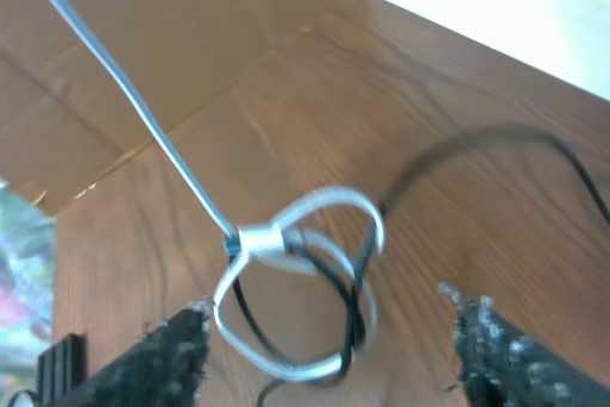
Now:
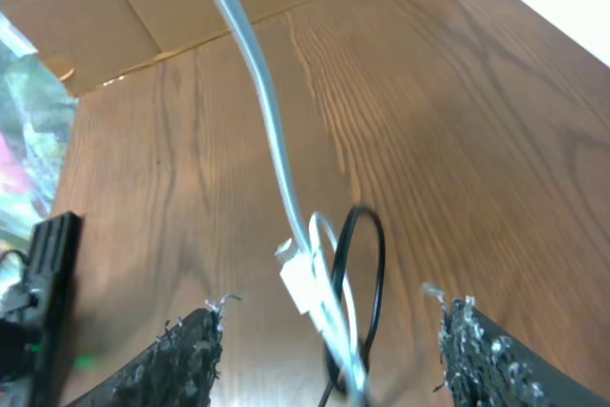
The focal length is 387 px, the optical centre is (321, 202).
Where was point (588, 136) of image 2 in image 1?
[532, 134]
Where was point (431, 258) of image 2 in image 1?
[424, 288]
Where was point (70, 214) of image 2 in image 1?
[72, 337]
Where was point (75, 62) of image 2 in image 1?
[44, 184]
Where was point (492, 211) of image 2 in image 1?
[467, 227]
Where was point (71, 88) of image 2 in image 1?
[47, 209]
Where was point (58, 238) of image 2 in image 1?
[64, 365]
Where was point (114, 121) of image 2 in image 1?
[95, 231]
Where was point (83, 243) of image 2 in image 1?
[90, 361]
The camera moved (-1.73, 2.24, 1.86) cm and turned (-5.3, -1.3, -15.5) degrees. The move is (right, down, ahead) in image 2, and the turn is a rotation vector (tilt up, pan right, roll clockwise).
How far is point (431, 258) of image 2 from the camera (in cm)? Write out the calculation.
Match in image 1: (424, 288)
Lens distortion: small
Without the rotation = (424, 288) rotated by (5.3, 1.3, 15.5) degrees = (410, 277)
Parallax in x = 410 − 431 = -21 px
Pixels from centre = 410 − 321 = 89 px
Depth = (focal length × move right − pixels from centre × move ahead) / parallax = (387 × (-1.73) − 89 × 1.86) / (-21) = (-669.51 − 165.54) / (-21) = -835.05 / (-21) = 39.8 cm
